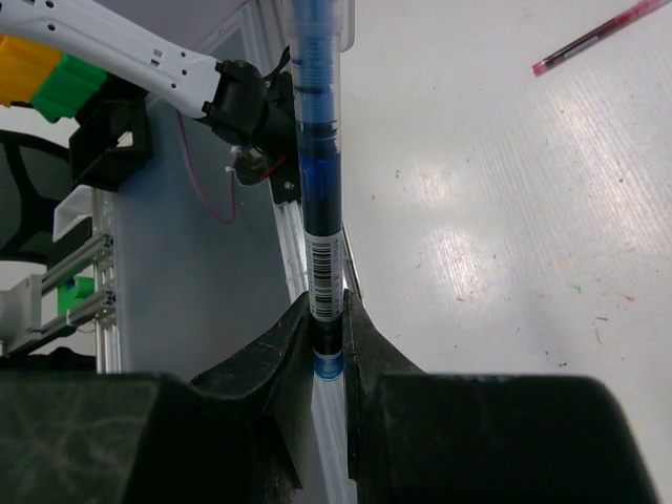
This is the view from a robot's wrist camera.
- what is distance of pixel (243,255) to the camera
[A] 157 mm
[B] 1201 mm
[C] 310 mm
[D] 610 mm
- D
- I'd like the distance from the camera to pixel (169,39).
[A] 401 mm
[B] 219 mm
[C] 735 mm
- C
- how far apart pixel (314,36) and pixel (501,83)
[A] 731 mm
[B] 424 mm
- B
- When you look at this picture and think about how far things are from the camera, which would you say is nearer, pixel (314,36) or pixel (34,102)?
[A] pixel (34,102)
[B] pixel (314,36)
- B
- Pixel (111,161) is how far from the camera?
[A] 1181 mm
[B] 759 mm
- B
- Distance from camera to pixel (373,84) minus distance to pixel (501,83): what is it?
[A] 205 mm
[B] 95 mm
- B
